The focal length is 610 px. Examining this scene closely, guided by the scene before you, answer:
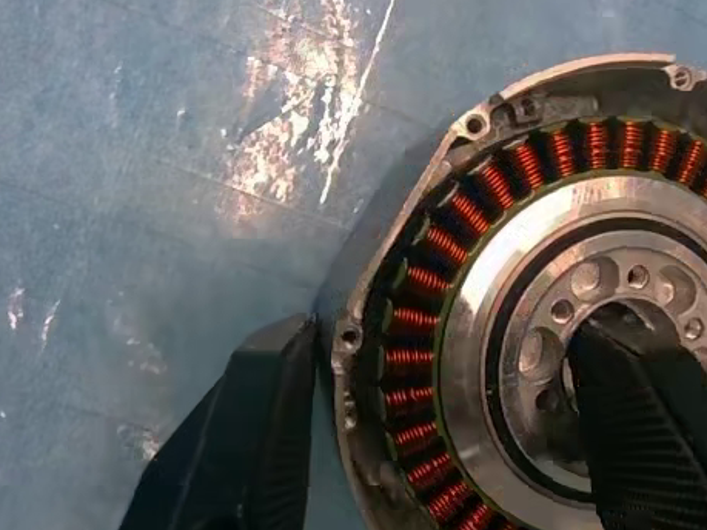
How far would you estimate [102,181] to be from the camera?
0.354ft

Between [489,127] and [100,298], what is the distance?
7.3 cm

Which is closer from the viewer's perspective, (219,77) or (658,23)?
(219,77)

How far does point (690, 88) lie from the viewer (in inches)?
3.83

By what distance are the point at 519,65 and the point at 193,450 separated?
100 mm

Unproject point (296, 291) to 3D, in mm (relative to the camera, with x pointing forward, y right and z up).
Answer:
(114, -10, -5)

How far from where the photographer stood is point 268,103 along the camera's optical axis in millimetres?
115

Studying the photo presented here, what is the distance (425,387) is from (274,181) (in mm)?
47

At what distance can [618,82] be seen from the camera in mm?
101

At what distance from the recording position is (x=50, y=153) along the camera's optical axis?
0.106 m

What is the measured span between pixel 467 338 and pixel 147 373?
0.057 meters

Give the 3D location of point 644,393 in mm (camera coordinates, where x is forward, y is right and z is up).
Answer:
(74, 36, -16)

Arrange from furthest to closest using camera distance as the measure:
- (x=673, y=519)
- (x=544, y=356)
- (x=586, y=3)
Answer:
1. (x=586, y=3)
2. (x=544, y=356)
3. (x=673, y=519)

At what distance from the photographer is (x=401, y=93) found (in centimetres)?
12.0

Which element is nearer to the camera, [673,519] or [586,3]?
[673,519]

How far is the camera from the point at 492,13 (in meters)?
0.125

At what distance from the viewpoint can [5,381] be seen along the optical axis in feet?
0.347

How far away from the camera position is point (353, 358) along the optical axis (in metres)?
0.096

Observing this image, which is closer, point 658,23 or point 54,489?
point 54,489

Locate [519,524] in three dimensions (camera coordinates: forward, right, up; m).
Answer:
(0.100, 0.028, -0.043)

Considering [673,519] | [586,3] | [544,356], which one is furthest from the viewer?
[586,3]

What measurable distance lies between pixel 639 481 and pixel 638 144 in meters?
0.054
